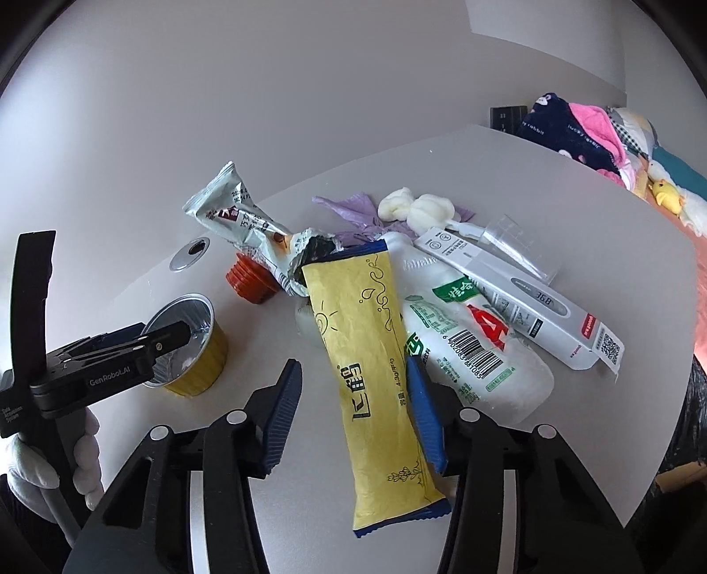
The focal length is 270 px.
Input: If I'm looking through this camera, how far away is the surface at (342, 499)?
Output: 0.111 m
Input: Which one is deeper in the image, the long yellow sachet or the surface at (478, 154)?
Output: the surface at (478, 154)
